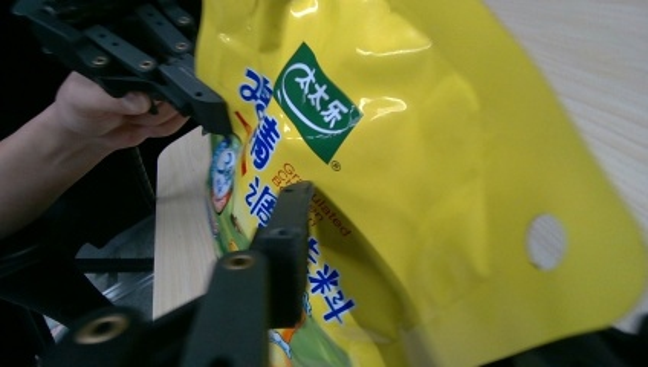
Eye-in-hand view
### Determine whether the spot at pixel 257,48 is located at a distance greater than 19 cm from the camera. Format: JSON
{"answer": false}

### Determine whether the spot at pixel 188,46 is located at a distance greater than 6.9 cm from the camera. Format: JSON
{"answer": true}

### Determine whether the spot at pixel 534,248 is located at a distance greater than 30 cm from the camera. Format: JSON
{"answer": false}

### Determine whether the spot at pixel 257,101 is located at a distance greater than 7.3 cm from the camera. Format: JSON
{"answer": true}

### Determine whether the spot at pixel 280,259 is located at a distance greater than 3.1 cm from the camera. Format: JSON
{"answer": true}

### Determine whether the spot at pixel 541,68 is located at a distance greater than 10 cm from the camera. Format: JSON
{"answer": true}

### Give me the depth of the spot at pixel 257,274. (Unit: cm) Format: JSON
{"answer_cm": 6.2}

